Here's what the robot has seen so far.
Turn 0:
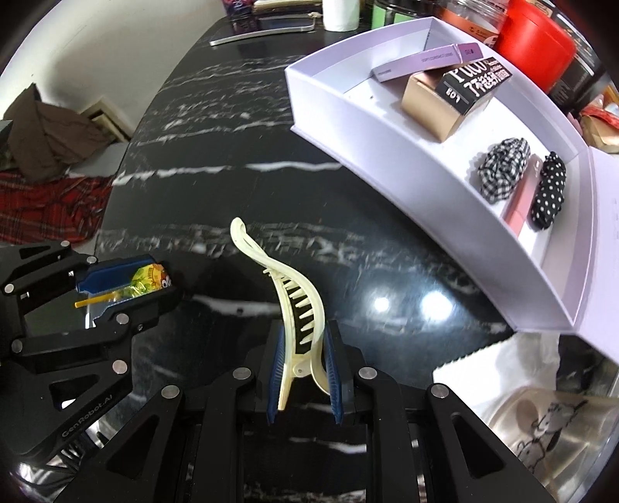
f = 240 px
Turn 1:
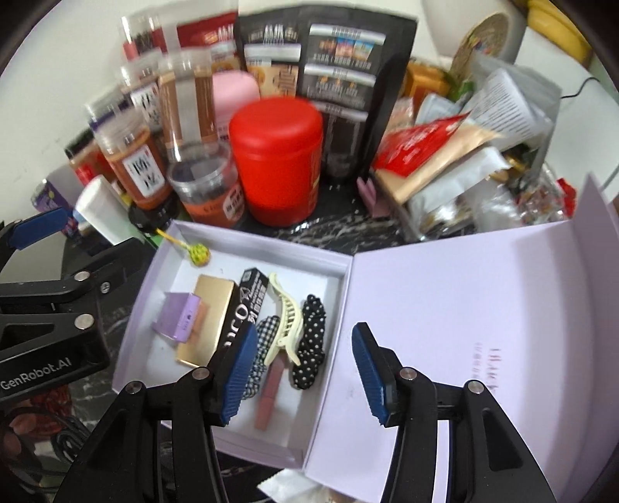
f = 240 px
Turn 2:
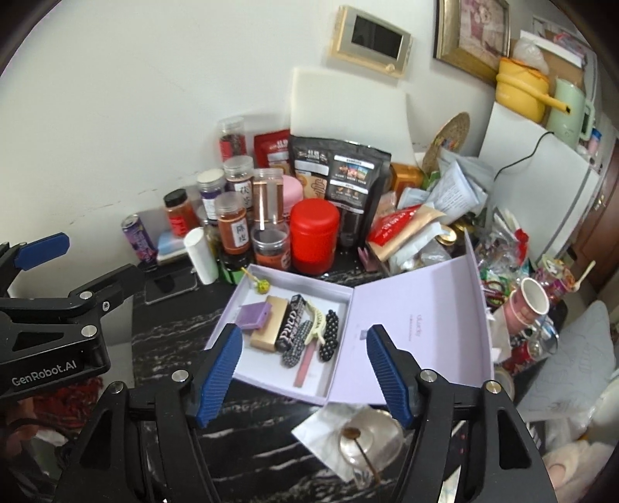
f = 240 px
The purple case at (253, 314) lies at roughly sixteen inches from the camera.
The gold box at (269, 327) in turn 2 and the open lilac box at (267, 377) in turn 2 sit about four inches from each other.
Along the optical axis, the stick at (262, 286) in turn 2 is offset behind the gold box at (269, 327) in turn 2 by three inches.
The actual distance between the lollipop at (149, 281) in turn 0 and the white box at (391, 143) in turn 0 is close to six inches.
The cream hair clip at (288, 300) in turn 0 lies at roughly five inches from the camera.
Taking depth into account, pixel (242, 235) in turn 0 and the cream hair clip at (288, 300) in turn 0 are two inches apart.
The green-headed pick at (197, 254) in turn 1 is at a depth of eleven inches.
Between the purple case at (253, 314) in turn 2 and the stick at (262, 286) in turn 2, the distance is four inches.
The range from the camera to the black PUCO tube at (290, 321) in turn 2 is seventeen inches.
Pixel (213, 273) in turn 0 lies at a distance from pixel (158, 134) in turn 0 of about six inches.
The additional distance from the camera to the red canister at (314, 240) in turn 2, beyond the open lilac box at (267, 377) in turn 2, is three inches.
